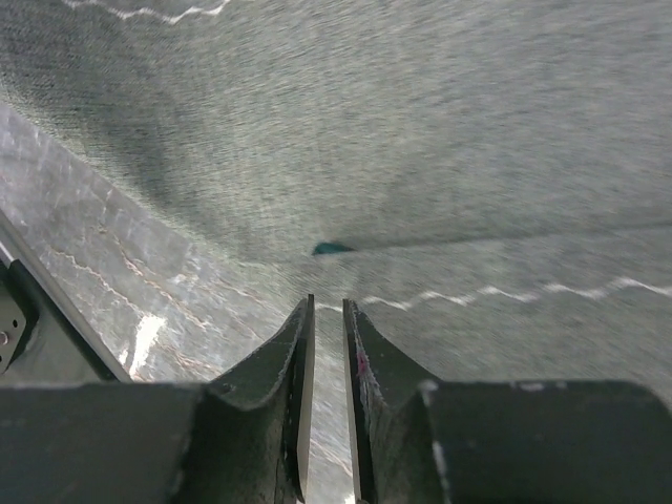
Estimate depth: pixel (511, 364). Use inches. No need to be exact.
6 inches.
Find the distance between pixel (250, 30) and pixel (35, 206). Use inches. No need to be exact.
9 inches.
Distance from pixel (300, 231) to pixel (618, 295)? Use inches. No need to be exact.
5 inches.
Now find how far pixel (477, 49) is from pixel (328, 426). Use inches. No need to be exact.
7 inches.
Please tell me the depth of pixel (300, 231) as seen from the camera. Use inches. No need to be exact.
8 inches.
Tell me whether pixel (250, 30) is closer to the camera than pixel (35, 206).
Yes.
